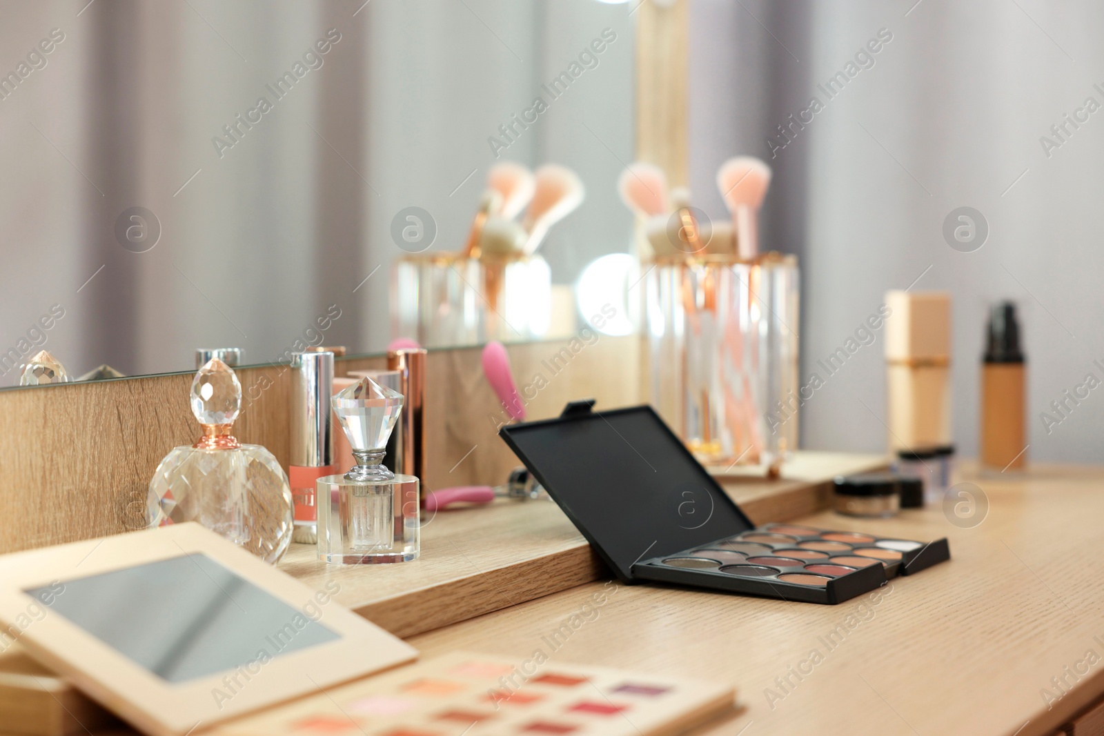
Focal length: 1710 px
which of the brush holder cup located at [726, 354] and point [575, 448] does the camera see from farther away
The brush holder cup located at [726, 354].
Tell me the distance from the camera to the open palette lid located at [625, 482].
72.7 centimetres.
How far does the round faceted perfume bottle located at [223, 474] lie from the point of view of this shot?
61.9 centimetres.
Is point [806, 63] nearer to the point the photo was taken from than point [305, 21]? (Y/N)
N.
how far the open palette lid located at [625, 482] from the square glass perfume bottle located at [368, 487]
13.1 centimetres.
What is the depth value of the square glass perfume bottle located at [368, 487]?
64.3 centimetres.
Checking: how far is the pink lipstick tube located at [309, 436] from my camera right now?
68.8 centimetres.
